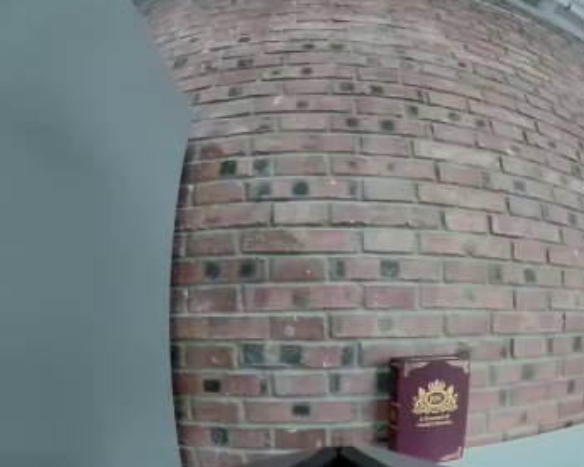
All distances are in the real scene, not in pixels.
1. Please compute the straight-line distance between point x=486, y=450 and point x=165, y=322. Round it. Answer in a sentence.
Measured point to point, point x=486, y=450 and point x=165, y=322 are 72 cm apart.
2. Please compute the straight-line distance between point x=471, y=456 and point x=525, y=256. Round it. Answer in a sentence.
Measured point to point, point x=471, y=456 and point x=525, y=256 are 48 cm apart.
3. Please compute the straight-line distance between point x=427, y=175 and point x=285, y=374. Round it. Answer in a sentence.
Measured point to point, point x=427, y=175 and point x=285, y=374 are 54 cm apart.
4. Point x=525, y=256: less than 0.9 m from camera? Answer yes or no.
yes
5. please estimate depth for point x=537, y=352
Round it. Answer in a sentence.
Point x=537, y=352 sits 39 cm from the camera.
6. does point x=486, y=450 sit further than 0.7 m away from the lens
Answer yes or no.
no
